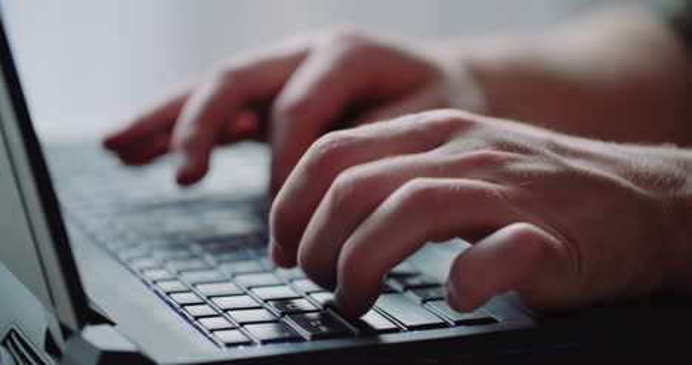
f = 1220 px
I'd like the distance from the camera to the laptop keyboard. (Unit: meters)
0.546 metres.
